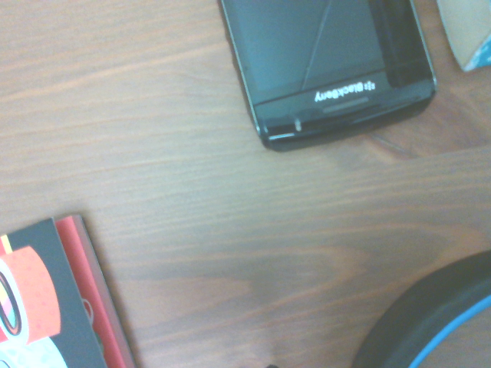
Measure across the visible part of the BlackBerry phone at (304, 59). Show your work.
Actual span ≈ 6.2 cm
Opposite edges: (241, 77), (420, 28)
Apparent span = √((420 - 241)² + (77 - 28)²) = 186 px
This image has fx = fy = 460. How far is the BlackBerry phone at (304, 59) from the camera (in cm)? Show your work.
Depth = focal length × actual span / apparent span = 460 × 6.2 / 186 = 15.3 cm
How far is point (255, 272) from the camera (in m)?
0.178
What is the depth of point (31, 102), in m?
0.180
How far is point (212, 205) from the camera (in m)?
0.178
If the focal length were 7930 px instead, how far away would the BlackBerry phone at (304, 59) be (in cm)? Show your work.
Depth = focal length × actual span / apparent span = 7930 × 6.2 / 186 = 264.3 cm
